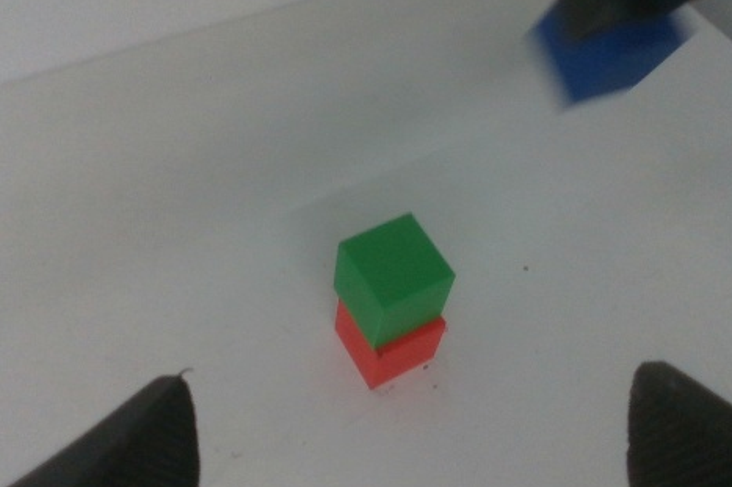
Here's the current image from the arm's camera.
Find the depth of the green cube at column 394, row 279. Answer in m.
~0.390 m.
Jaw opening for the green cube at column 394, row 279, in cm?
~6.5 cm.
